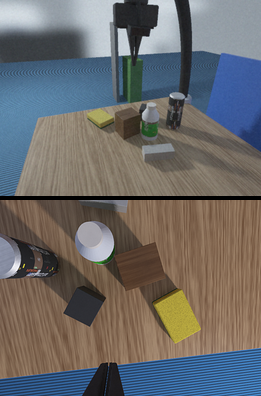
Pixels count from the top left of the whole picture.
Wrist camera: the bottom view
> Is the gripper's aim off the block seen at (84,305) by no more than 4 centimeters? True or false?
false
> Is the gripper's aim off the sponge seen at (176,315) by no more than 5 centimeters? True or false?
false
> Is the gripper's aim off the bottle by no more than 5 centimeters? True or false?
false
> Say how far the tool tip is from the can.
17.1 centimeters, roughly.
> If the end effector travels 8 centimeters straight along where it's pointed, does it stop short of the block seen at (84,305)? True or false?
true
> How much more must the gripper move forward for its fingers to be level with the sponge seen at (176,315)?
19.9 centimeters forward.
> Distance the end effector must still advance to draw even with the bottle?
It's 9.7 centimeters.
